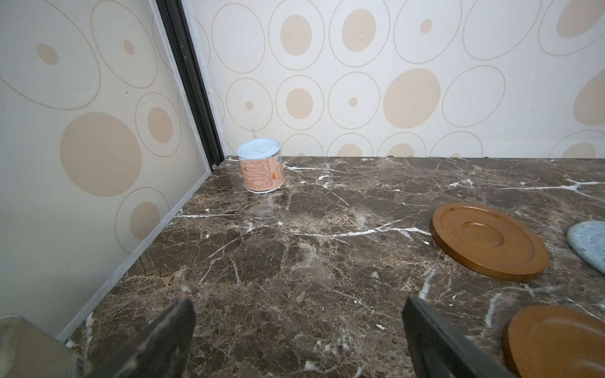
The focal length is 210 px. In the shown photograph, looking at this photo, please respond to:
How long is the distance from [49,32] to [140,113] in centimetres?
12.0

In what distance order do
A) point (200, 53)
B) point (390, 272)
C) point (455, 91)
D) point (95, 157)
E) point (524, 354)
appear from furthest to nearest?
1. point (200, 53)
2. point (455, 91)
3. point (95, 157)
4. point (390, 272)
5. point (524, 354)

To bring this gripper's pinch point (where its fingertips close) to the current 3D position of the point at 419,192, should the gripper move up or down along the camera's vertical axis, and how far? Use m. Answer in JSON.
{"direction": "up", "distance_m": 0.045}

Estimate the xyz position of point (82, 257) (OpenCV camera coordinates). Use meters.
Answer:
(-0.267, 0.079, 0.260)

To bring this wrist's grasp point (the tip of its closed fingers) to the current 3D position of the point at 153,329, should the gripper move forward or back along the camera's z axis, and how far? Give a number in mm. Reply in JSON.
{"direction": "back", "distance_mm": 23}

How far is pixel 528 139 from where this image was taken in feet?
1.398

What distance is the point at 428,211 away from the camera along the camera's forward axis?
30.4cm

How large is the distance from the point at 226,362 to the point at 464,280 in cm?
23.8

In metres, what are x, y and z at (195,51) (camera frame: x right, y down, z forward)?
(-0.211, -0.260, 0.428)

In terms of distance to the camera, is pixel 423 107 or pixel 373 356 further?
pixel 423 107

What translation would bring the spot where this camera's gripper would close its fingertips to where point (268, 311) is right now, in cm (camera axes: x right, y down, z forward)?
(-3.0, 6.0, 10.9)

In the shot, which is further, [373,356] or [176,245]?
[176,245]

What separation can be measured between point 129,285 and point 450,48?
1.905ft

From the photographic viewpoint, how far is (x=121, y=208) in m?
0.311

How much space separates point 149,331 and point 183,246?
0.765 feet

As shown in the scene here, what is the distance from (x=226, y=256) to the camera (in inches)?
10.32

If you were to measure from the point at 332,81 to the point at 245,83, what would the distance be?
0.182 metres

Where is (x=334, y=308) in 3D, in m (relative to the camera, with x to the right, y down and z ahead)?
(0.033, 0.106, 0.202)

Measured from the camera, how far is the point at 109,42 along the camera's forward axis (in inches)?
11.58

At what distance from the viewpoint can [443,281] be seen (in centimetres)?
21.7

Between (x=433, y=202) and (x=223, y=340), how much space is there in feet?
1.039

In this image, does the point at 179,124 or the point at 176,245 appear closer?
the point at 176,245

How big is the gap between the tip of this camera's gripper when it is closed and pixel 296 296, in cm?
12.9

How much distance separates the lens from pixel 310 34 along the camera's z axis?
0.390 metres

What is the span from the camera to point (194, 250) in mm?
272

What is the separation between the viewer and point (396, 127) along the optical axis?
0.449 m

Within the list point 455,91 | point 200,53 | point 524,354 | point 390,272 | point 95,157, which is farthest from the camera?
point 200,53
